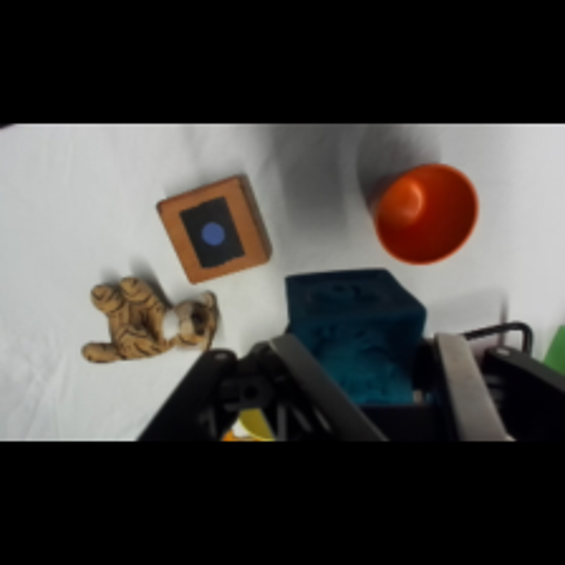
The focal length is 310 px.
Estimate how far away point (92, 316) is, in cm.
37.4
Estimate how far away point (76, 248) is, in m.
0.34
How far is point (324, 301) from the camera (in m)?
0.13
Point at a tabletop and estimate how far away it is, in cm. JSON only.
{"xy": [76, 203], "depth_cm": 32.6}
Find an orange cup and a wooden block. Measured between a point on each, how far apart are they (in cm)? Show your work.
Orange cup: at (425, 213), depth ≈ 29.8 cm
Wooden block: at (213, 228), depth ≈ 29.0 cm
Difference in the image plane ≈ 20.6 cm
Depth difference = 29.8 − 29.0 = 0.8 cm
Straight-line distance = √(difference in the image plane² + depth difference²) = √(20.6² + 0.8²) = 20.6 cm
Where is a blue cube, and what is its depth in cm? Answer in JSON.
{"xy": [354, 326], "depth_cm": 12.1}
